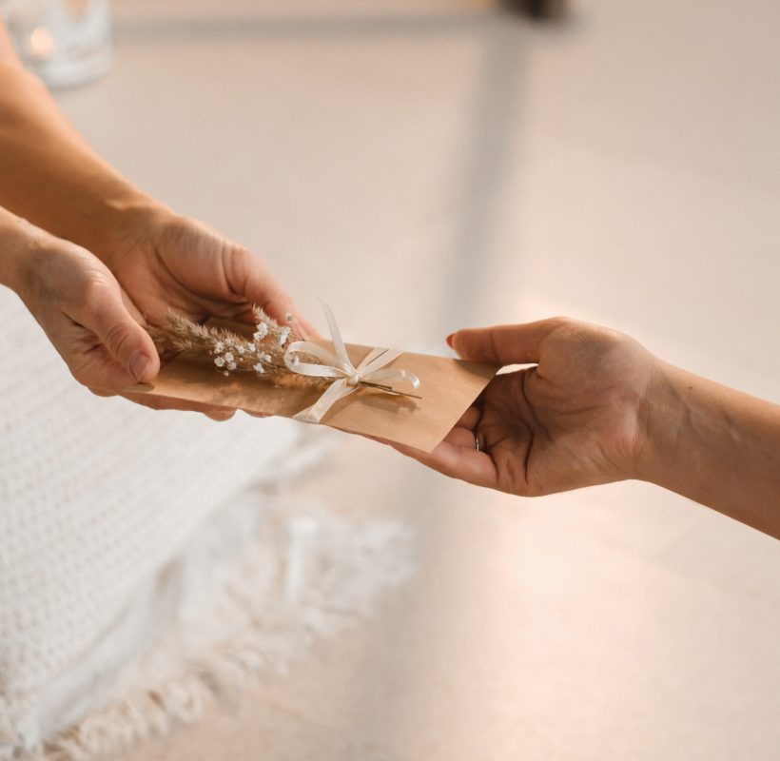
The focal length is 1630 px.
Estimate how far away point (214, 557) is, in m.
0.983
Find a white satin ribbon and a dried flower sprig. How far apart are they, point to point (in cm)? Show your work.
White satin ribbon: at (344, 370), depth ≈ 80.0 cm
Dried flower sprig: at (235, 345), depth ≈ 80.3 cm
Offset in the image plane ≈ 5.5 cm
Depth offset = 80.3 − 80.0 = 0.3 cm
Total distance = √(offset in the image plane² + depth offset²) = √(5.5² + 0.3²) = 5.5 cm
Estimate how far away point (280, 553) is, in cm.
99.5
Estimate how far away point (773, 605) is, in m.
0.974
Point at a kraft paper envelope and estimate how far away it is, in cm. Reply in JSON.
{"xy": [347, 412], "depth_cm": 77.5}
